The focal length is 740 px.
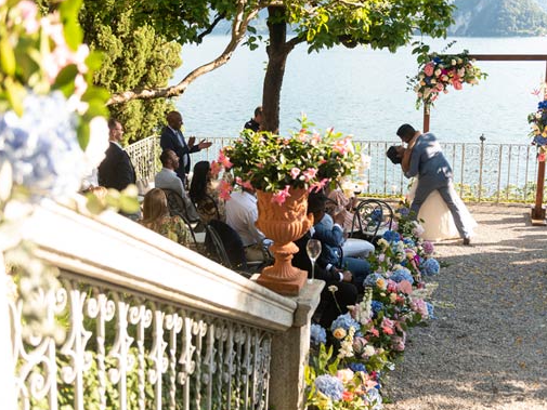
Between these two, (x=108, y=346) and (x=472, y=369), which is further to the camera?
(x=472, y=369)

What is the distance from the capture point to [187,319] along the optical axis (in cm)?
239

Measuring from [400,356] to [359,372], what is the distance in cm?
112

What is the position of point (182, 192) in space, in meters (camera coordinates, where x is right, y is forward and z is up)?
(-0.98, 7.93, 0.14)

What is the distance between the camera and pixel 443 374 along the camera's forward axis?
5.62 m

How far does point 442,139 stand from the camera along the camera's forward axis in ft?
89.2

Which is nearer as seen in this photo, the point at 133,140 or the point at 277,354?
the point at 277,354

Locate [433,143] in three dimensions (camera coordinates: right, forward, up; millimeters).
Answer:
(1993, 9128, 768)

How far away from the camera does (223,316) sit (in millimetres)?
2715

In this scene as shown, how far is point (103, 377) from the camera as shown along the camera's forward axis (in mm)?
1912

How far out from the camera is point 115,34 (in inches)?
499

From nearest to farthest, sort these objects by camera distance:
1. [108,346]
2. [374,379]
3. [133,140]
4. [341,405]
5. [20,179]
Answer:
[20,179], [108,346], [341,405], [374,379], [133,140]

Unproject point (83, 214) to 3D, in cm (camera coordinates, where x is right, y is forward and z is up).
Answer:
(-39, 151, -2)

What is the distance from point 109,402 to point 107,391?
0.05m

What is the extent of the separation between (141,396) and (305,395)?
2167mm

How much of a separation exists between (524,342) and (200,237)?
3.17m

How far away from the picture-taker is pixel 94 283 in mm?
1753

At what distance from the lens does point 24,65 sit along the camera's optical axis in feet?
3.50

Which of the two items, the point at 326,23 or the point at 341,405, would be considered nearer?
the point at 341,405

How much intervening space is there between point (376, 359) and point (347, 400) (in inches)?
35.1

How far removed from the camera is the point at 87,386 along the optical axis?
2.48 meters

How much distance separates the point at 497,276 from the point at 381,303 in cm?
264

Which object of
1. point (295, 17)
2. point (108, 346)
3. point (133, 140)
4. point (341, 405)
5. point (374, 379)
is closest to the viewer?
point (108, 346)
